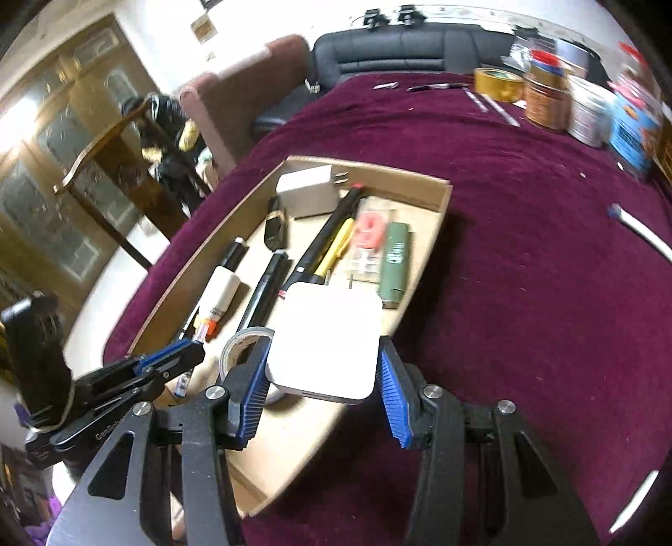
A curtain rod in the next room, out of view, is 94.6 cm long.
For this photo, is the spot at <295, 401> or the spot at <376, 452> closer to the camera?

The spot at <376, 452>

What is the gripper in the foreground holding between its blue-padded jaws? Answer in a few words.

A white, rounded square object

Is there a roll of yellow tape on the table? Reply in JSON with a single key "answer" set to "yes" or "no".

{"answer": "yes"}

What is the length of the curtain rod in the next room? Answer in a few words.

94.6 cm

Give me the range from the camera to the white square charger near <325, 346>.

~0.104 m

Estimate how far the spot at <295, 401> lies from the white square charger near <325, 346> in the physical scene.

~0.094 m

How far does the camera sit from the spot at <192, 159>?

~1.442 m

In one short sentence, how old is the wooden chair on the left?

The photo can't show how old the chair is.

